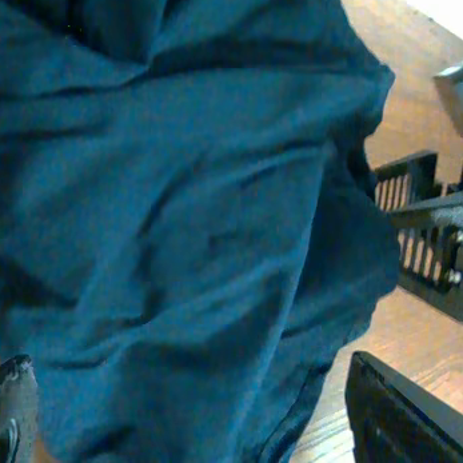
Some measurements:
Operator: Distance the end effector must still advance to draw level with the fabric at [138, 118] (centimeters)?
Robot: About 12.2 centimeters
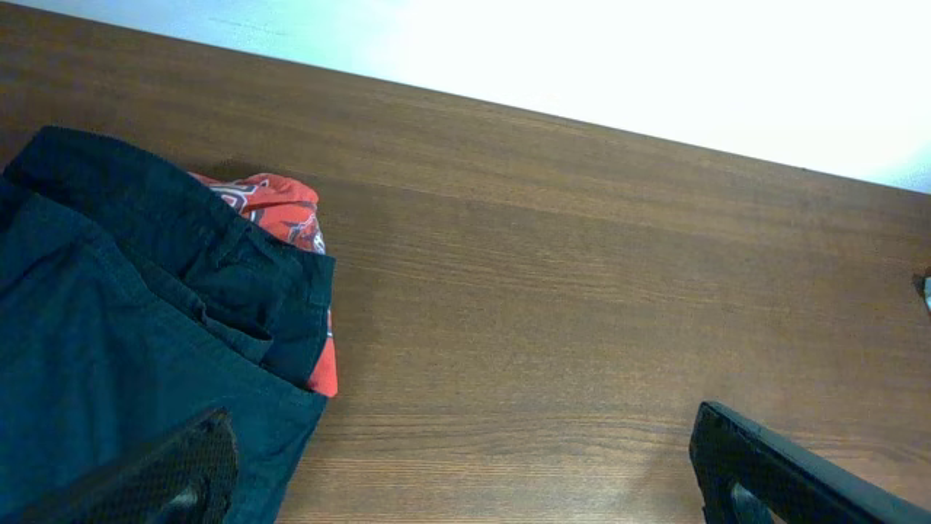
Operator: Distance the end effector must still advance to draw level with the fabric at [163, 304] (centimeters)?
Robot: About 19.4 centimeters
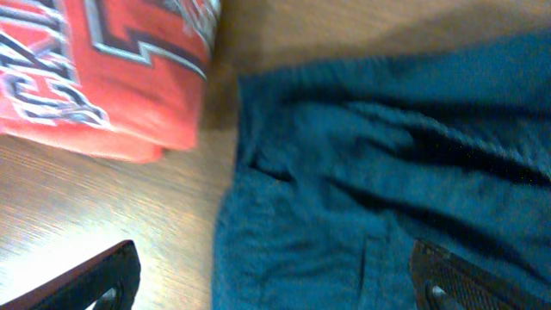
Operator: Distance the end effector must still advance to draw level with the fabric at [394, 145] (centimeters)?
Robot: About 9.8 centimeters
